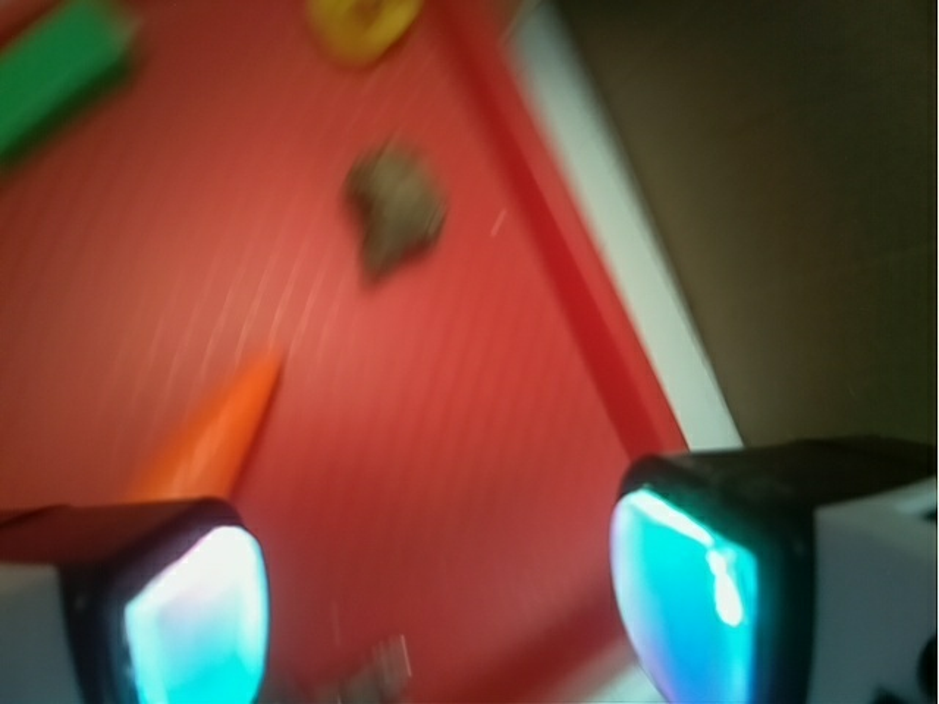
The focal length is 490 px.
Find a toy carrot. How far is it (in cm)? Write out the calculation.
Location: (203, 458)
Edge pixels: (192, 417), (241, 464)
Size in pixels = √((241 − 192)² + (464 − 417)²) = 68 px
Real size ≈ 2.1 cm
Distance from the camera = focal length × real size / size in pixels = 490 × 2.1 / 68 = 15.1 cm
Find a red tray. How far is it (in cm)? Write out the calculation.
Location: (467, 402)
Edge pixels: (341, 69), (341, 669)
Size in pixels = 669 − 69 = 600 px
Real size ≈ 21.3 cm
Distance from the camera = focal length × real size / size in pixels = 490 × 21.3 / 600 = 17.4 cm
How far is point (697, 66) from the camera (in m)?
0.163
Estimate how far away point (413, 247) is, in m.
0.172
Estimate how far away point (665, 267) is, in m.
0.211
